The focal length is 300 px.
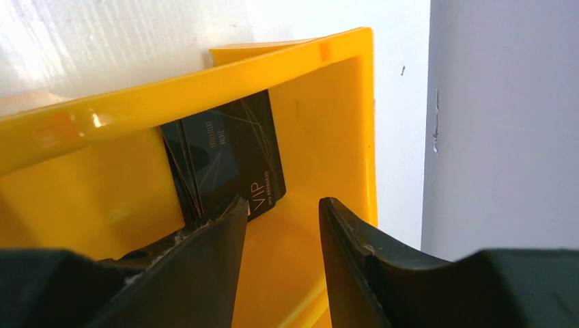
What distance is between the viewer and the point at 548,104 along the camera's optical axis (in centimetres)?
33.5

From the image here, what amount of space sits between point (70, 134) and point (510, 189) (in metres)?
0.49

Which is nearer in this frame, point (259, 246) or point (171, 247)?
point (171, 247)

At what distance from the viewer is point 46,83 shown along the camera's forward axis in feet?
0.38

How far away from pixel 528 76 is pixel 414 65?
13.2cm

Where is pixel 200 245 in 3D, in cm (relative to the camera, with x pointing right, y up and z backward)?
(-2.3, -2.2, -7.9)

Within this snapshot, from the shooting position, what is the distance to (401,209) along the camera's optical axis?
415 mm

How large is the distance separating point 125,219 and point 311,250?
0.10 meters

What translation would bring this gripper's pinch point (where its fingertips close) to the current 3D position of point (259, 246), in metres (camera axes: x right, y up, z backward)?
(-0.014, -0.032, -0.029)

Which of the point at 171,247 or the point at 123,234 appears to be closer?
the point at 171,247

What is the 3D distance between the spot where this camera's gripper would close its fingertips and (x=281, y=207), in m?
0.06

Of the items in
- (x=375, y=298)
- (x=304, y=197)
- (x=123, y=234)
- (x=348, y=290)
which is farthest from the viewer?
(x=304, y=197)

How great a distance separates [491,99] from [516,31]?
3.21 inches

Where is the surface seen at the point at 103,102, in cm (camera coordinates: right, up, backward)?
(-4.2, 1.4, -6.6)

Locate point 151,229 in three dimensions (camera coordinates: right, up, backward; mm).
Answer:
(-73, -36, -158)

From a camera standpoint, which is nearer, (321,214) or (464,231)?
(321,214)

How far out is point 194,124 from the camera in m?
0.15

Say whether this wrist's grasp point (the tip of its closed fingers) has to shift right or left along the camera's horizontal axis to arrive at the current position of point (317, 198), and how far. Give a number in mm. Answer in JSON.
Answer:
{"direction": "right", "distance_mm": 22}

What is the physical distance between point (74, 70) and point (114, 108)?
77mm

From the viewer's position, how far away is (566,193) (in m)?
0.36

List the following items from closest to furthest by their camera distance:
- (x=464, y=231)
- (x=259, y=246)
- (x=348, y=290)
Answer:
(x=348, y=290) → (x=259, y=246) → (x=464, y=231)

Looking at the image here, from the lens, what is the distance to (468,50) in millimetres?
371

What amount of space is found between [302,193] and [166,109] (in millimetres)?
138

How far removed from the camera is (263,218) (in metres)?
0.20

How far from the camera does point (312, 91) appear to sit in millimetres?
155

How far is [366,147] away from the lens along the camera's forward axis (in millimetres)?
150

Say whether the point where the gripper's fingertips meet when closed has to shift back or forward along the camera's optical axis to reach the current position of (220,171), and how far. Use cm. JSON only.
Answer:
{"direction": "forward", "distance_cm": 2.3}
